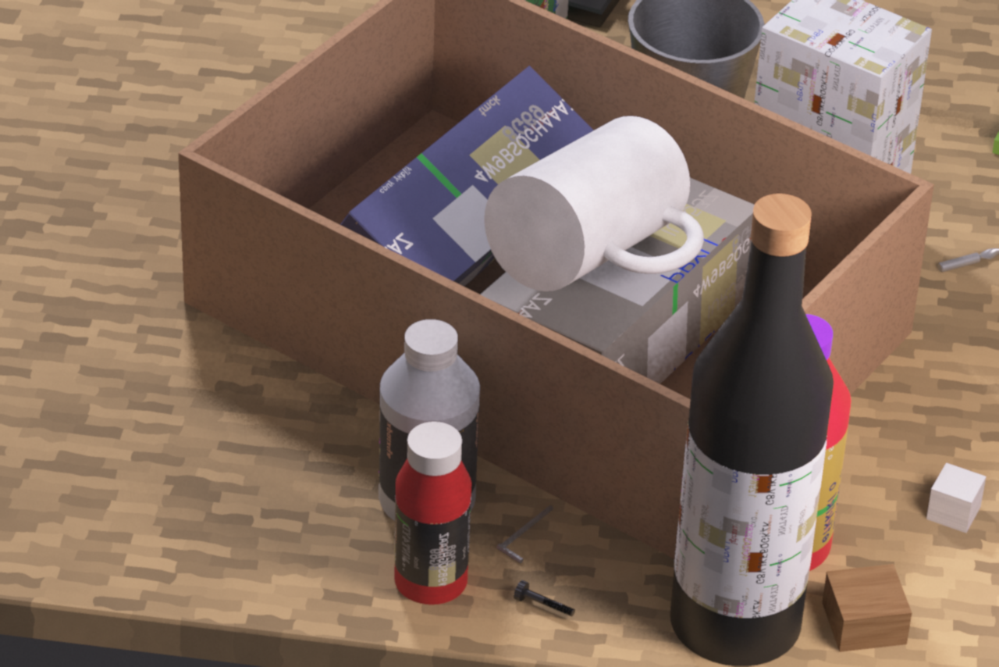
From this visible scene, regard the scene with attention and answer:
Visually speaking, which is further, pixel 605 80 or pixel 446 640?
pixel 605 80

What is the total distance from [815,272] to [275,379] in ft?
1.156

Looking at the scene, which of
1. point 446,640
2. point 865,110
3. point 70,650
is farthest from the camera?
point 70,650

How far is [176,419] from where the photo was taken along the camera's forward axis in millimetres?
2029

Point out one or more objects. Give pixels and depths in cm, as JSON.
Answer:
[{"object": "bolt", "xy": [527, 593], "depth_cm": 191.7}]

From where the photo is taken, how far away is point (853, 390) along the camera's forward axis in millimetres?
2066

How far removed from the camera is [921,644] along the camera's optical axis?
190.8cm

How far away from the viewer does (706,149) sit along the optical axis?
212.5 cm

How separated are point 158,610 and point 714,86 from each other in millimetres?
494

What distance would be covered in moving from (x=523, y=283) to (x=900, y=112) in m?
0.284

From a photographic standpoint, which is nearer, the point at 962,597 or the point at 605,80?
the point at 962,597

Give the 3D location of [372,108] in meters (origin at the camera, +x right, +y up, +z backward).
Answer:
(-0.083, 0.148, -2.195)

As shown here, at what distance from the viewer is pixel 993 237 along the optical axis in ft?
7.171

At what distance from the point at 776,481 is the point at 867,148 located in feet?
1.161

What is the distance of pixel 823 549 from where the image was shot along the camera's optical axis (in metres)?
1.947

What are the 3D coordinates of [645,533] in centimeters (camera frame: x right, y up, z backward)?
(8.5, -11.7, -195.7)

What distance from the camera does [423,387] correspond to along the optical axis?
1.904m

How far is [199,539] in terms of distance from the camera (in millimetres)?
1953
